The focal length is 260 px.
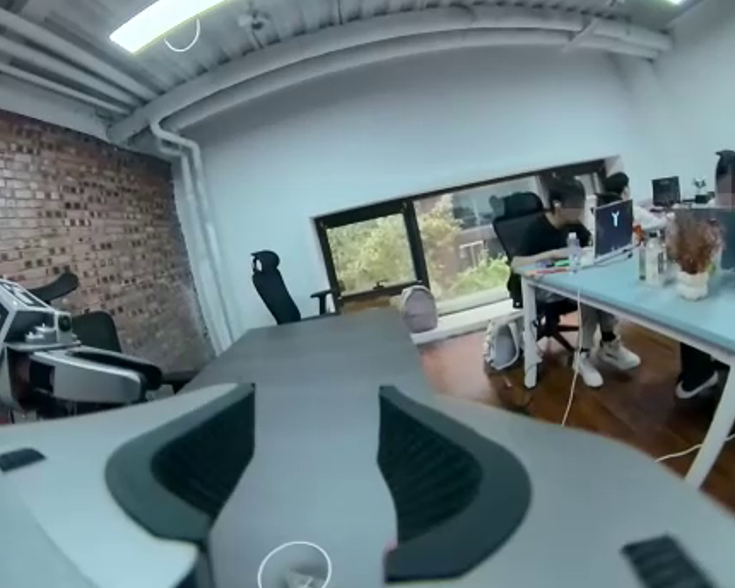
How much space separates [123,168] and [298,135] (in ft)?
4.93

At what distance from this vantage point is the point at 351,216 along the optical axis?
2249 millimetres

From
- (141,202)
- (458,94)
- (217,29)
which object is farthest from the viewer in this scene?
(458,94)

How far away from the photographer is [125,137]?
1.16 metres

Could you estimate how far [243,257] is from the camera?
6.924 ft

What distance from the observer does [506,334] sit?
1625mm

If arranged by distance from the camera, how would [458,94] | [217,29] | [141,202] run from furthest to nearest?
[458,94] > [141,202] > [217,29]

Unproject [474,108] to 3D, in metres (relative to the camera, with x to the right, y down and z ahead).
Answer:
(1.044, -1.625, 1.945)

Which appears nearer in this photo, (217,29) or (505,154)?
(217,29)

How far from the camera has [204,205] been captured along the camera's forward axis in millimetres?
1771

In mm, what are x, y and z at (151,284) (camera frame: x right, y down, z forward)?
(-1668, -20, 1576)

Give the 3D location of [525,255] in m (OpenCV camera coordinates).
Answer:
(0.941, -0.200, 1.439)

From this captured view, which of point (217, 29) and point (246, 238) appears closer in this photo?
point (217, 29)

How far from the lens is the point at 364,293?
240.1 centimetres

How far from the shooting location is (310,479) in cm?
38.9

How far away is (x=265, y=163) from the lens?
6.319 feet

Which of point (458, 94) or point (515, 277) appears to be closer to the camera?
point (515, 277)

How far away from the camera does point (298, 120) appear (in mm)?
1854

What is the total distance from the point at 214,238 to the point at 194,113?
1.04m

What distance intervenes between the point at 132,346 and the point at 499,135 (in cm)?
346.0

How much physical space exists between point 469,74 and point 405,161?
1110 mm

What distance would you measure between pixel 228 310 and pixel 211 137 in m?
1.64

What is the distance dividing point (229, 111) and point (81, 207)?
5.056 feet
